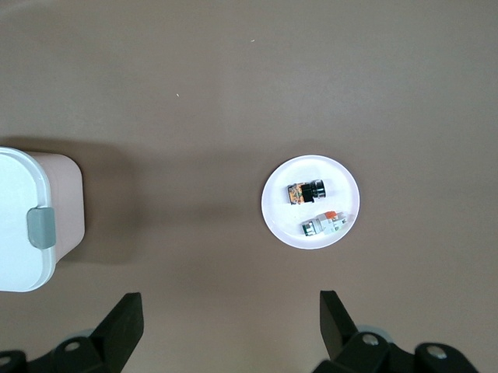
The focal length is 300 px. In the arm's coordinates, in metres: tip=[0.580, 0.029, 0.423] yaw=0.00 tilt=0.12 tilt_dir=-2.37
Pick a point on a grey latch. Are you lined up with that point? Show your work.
Grey latch: at (40, 217)
Going straight down, the gripper lands at: (261, 175)
Offset right in the picture: about -0.331 m
Offset up in the picture: about -0.041 m
Picture right, in the arm's axes = (cos(yaw), sin(yaw)) = (cos(0.00), sin(0.00)) = (1.000, 0.000)
Picture up, in the arm's axes = (-sin(yaw), cos(yaw)) = (0.000, 1.000)
Move = offset right * picture right + offset up * picture up = -0.331 * (1.000, 0.000) + (-0.041) * (0.000, 1.000) = (-0.331, -0.041) m
Goal = tip + move = (0.580, 0.029) + (-0.331, -0.041) = (0.249, -0.012) m
Length of the move = sqrt((-0.331)^2 + (-0.041)^2) = 0.334 m
Lined up (within 0.02 m)? 0.334 >= 0.02, so no
